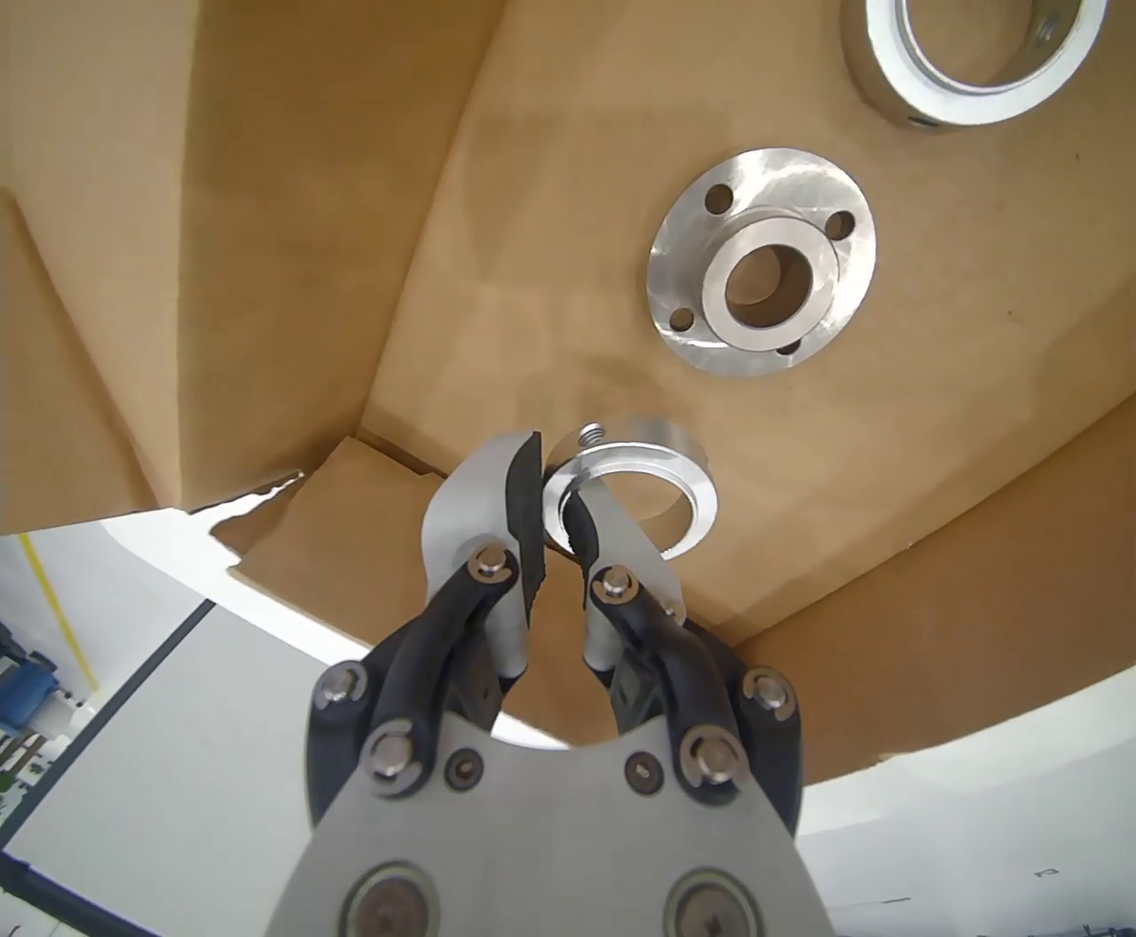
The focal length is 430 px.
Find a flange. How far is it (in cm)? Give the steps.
Position in the image: (767, 284)
Edges: (675, 204), (847, 322)
Size in pixels = √((847 - 675)² + (322 - 204)²) = 209 px
Real size ≈ 5.4 cm
Depth = focal length × real size / size in pixels = 430 × 5.4 / 209 = 11.1 cm
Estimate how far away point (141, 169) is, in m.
0.077
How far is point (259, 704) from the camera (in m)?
0.475
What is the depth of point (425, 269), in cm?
13.5
